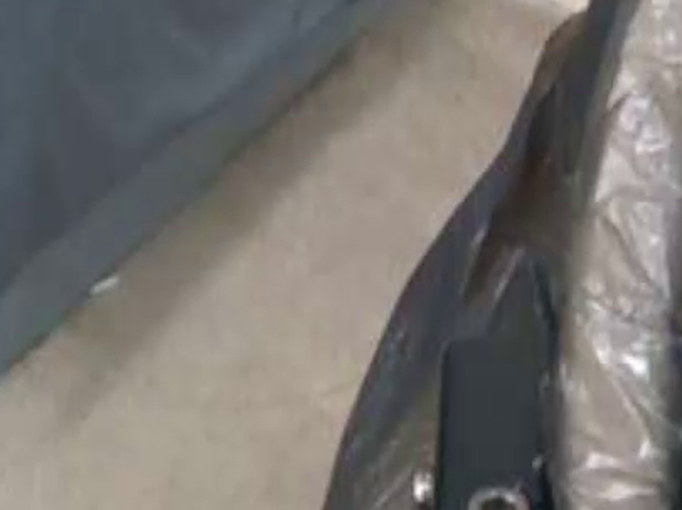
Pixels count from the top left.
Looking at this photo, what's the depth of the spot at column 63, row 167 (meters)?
approx. 0.597 meters
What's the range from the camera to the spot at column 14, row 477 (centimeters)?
approx. 63.4 centimeters
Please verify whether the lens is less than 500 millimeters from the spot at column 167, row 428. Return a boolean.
false
